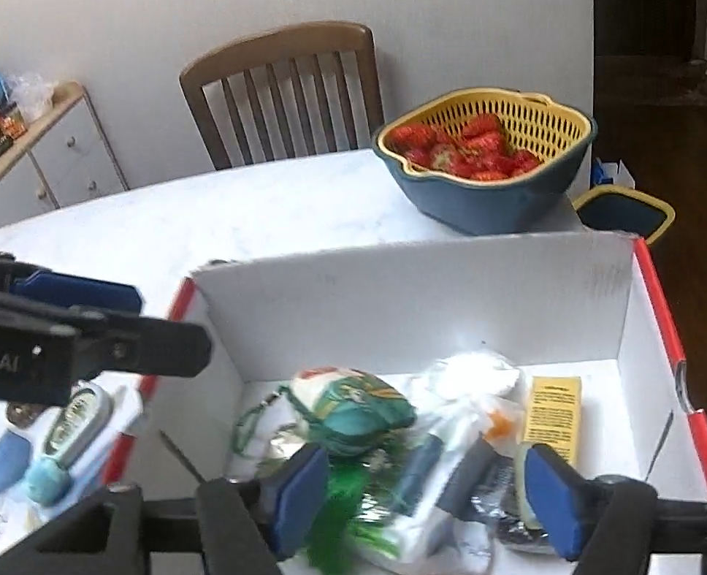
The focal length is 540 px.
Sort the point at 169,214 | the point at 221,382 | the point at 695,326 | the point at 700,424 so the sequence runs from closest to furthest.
the point at 700,424 → the point at 221,382 → the point at 169,214 → the point at 695,326

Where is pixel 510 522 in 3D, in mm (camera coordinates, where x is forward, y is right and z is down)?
(254, 79, 121)

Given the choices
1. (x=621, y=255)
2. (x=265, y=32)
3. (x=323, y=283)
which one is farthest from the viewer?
(x=265, y=32)

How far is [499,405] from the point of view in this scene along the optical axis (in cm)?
29.4

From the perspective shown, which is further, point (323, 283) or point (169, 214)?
point (169, 214)

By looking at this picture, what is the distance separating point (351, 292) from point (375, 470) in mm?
117

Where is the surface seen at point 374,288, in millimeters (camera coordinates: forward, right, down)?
(338, 13, 1)

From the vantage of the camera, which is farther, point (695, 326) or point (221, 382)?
point (695, 326)

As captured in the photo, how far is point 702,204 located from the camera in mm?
1611

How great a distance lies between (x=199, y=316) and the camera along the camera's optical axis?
0.347 meters

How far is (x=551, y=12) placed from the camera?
1.115 meters

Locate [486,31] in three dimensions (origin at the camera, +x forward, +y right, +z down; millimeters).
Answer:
(1168, 295, -616)

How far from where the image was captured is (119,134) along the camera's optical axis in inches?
54.60

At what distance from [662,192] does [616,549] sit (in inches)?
78.60

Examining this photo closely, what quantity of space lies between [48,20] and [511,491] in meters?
1.516

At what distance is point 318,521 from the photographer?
0.265m

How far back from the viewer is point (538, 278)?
1.031 feet

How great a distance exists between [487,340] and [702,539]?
28.5 cm

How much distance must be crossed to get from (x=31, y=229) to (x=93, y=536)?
2.741ft

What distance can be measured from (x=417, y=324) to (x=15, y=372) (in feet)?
0.882

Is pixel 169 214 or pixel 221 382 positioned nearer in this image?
pixel 221 382

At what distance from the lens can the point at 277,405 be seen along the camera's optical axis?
0.387 m

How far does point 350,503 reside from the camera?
262 millimetres
